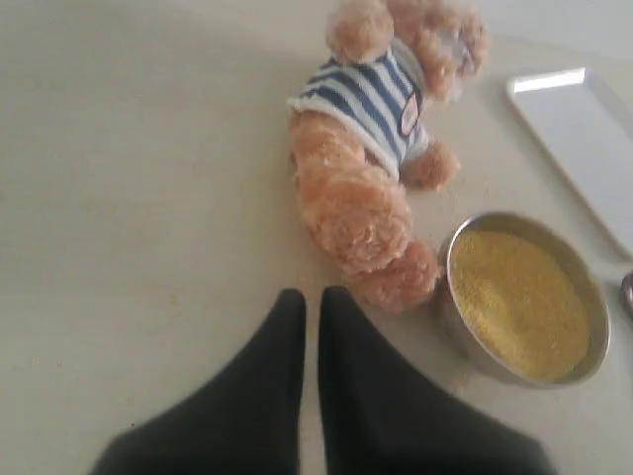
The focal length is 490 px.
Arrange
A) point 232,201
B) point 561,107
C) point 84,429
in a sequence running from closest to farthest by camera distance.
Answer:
point 84,429, point 232,201, point 561,107

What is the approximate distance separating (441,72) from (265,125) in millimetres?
164

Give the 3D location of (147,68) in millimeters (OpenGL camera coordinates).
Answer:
(-153, 134, -449)

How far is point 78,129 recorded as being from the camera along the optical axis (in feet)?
1.294

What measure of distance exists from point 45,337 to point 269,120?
0.257 metres

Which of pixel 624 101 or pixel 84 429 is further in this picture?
pixel 624 101

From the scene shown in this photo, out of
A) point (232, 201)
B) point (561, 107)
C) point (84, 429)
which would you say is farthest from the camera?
point (561, 107)

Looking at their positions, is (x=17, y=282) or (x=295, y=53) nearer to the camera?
(x=17, y=282)

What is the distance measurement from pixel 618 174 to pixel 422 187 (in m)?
0.275

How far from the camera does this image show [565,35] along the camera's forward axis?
0.683m

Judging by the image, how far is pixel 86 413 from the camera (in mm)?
296

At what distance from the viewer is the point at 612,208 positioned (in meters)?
0.538

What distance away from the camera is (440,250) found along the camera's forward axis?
0.377 meters

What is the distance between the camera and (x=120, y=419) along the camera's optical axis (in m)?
0.299

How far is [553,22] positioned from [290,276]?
53.8 cm

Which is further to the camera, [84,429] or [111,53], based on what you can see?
[111,53]

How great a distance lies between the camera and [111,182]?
0.378m

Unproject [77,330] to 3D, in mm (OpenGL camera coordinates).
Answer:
(-153, -74, -318)

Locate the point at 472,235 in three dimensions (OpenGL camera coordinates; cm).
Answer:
(12.9, -1.6, -40.1)

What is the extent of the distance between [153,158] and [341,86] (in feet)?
0.540

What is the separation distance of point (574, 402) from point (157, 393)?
1.071ft

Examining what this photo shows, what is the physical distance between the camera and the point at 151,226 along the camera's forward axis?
370mm

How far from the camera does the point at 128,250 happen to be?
1.162ft
